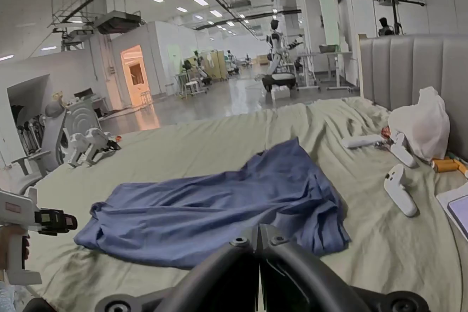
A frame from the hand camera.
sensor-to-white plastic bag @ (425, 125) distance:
41.9 centimetres.
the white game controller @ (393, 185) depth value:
37.1 centimetres.
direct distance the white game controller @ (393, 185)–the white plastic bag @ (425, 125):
20.7 centimetres.
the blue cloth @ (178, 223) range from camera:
39.7 centimetres.
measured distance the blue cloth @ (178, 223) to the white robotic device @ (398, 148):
61.0 centimetres.
